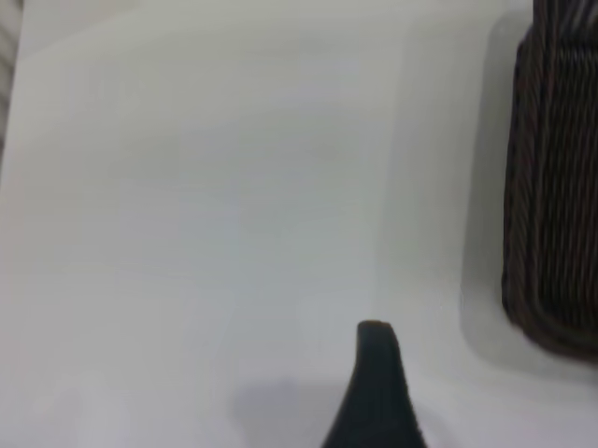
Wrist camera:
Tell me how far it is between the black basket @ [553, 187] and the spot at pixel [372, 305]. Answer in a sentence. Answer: Between the black basket @ [553, 187] and the spot at pixel [372, 305], the distance is 16.7 centimetres.
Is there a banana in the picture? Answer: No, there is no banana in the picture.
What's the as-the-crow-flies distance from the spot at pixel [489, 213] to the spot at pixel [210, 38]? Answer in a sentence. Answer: The direct distance between the spot at pixel [489, 213] and the spot at pixel [210, 38] works out to 28.8 centimetres.
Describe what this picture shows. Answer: A blurry view of a mostly bare white surface, with part of a dark ridged basket at the right and a dark gripper finger poking in from the bottom.
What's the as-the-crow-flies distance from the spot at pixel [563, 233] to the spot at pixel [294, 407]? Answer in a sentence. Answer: A string stretched from the spot at pixel [563, 233] to the spot at pixel [294, 407] would measure 24.0 centimetres.
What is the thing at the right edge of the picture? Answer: It looks like a dark basket with ridged or woven sides, only partly in view.
